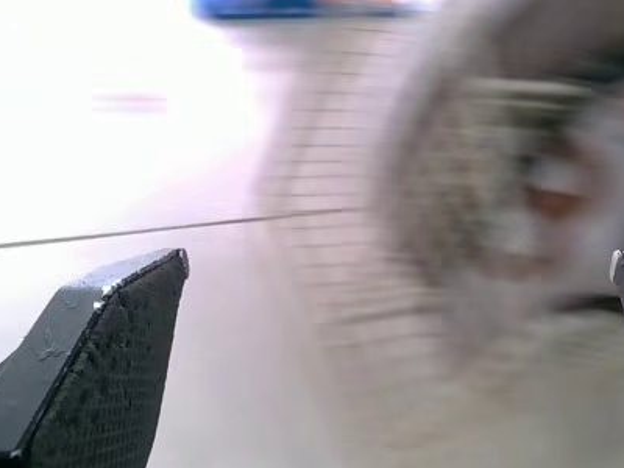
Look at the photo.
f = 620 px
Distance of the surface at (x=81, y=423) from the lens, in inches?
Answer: ~2.6 inches.
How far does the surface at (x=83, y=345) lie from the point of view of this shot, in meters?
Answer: ~0.069 meters.
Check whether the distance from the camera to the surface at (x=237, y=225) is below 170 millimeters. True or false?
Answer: False.
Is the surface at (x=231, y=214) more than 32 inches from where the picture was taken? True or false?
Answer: False.
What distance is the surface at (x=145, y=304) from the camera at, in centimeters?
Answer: ~8.5 centimeters.
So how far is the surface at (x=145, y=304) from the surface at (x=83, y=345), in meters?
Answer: ~0.017 meters.
